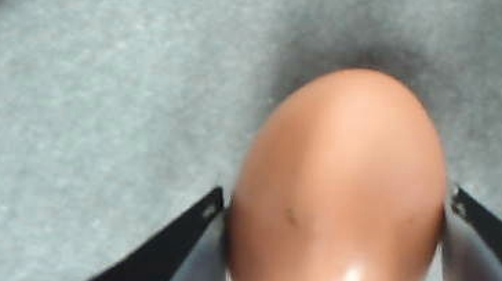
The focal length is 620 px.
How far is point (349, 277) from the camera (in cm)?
10.5
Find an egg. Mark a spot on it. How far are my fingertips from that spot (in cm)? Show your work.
Where the fingertips would meet: pixel (334, 203), depth ≈ 13.4 cm
Egg: pixel (334, 219), depth ≈ 10.6 cm
Ahead = object depth − fingertip depth = 10.6 − 13.4 = -2.8 cm
Right of the fingertips ≈ 0.0 cm
Down from the fingertips ≈ -0.2 cm
Straight-line distance = √(ahead² + right² + down²) = √((-2.8)² + 0.0² + (-0.2)²) = 2.8 cm
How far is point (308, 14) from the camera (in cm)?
15.1
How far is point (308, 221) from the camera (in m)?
0.107
